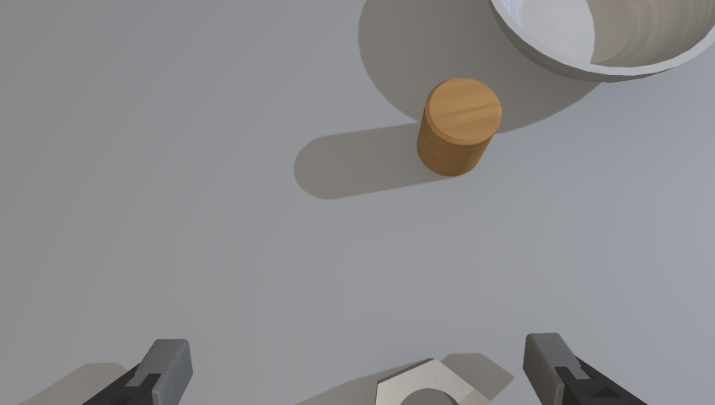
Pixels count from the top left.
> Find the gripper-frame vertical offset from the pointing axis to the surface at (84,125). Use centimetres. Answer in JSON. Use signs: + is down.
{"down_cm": -6.1}
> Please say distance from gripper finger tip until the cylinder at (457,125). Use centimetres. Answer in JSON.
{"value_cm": 7.7}
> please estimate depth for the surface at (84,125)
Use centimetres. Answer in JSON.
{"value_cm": 18.5}
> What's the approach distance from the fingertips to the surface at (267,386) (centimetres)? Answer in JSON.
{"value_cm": 0.5}
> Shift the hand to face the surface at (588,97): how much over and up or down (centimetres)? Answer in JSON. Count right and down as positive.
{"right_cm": 9.0, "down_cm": -7.1}
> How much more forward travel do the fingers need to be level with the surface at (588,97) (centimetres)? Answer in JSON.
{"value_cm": 6.2}
